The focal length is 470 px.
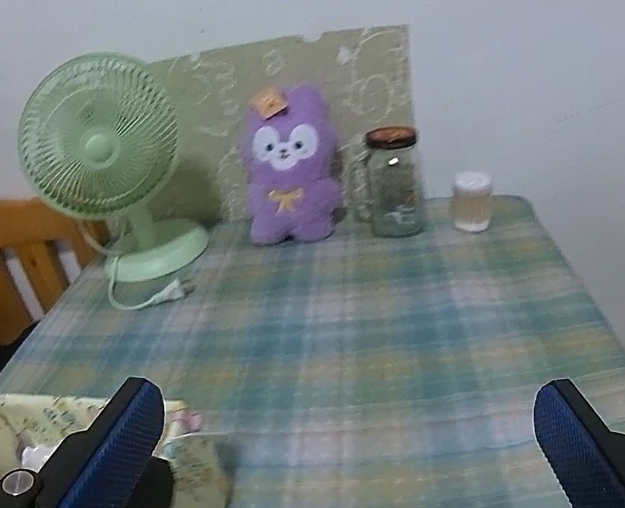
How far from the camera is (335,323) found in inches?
19.54

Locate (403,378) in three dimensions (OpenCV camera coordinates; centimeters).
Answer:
(8.1, 11.2, 40.8)

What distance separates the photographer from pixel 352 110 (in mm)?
681

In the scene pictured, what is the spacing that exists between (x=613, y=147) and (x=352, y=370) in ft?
1.944

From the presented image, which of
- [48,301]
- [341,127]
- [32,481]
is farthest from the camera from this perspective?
[48,301]

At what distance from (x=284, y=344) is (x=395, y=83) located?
0.416 m

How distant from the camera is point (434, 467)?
1.041 feet

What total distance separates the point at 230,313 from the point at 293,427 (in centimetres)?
19.8

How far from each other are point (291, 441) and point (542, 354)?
0.242 m

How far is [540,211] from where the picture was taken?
723 millimetres

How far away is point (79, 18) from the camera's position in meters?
0.631

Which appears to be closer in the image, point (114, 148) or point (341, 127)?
point (114, 148)

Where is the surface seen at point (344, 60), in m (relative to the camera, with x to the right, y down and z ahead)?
(0.043, -0.283, 0.645)

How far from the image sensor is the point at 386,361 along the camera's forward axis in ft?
1.414

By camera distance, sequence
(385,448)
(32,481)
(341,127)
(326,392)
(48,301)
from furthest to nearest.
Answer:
1. (48,301)
2. (341,127)
3. (326,392)
4. (385,448)
5. (32,481)

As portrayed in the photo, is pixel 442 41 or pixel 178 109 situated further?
pixel 178 109

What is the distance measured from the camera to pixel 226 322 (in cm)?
52.7

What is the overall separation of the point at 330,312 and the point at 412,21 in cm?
42.7

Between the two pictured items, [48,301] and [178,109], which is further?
[48,301]

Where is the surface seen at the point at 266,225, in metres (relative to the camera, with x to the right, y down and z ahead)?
(-0.065, -0.040, 0.663)

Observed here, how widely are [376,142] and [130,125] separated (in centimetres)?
31.2

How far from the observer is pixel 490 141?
0.680m

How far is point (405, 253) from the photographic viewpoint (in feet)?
1.971
